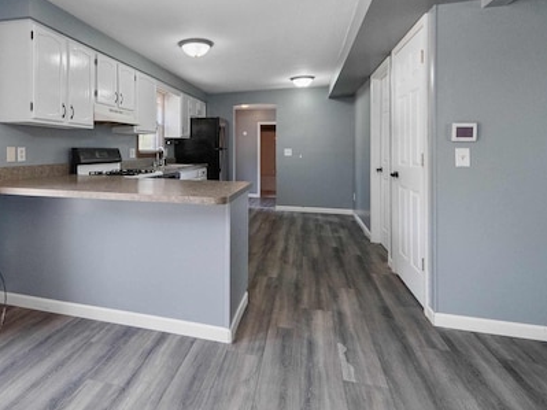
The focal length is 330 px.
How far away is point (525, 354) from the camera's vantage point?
2.30m

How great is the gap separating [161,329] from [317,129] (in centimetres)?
478

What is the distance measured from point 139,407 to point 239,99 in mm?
5486

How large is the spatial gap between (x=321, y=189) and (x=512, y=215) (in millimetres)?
3982

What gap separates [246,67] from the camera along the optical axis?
436 cm

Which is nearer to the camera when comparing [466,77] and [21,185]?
[21,185]

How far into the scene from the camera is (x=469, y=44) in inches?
90.7

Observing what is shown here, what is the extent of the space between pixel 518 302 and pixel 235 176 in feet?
19.9

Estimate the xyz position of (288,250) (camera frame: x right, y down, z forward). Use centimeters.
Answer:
(12, 50, 411)

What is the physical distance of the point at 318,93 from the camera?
6004 mm

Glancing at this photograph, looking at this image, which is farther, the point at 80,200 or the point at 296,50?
the point at 296,50

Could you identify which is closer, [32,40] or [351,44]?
[32,40]

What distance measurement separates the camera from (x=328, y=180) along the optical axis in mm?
6281

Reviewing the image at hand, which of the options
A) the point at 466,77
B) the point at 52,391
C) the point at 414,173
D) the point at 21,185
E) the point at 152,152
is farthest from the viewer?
the point at 152,152

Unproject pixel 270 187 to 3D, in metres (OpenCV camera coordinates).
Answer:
(-0.17, -0.52, 8.76)

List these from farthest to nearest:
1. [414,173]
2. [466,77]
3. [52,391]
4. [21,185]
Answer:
[414,173] → [466,77] → [21,185] → [52,391]

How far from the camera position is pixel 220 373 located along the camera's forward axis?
183 cm

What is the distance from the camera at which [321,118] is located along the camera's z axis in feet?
20.0

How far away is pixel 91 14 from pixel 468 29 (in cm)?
280

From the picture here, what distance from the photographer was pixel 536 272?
7.99 feet

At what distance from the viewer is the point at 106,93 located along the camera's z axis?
9.61 ft

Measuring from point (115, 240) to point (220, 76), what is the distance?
3425mm

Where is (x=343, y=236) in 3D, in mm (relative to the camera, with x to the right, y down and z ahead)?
(876, 384, 4848)
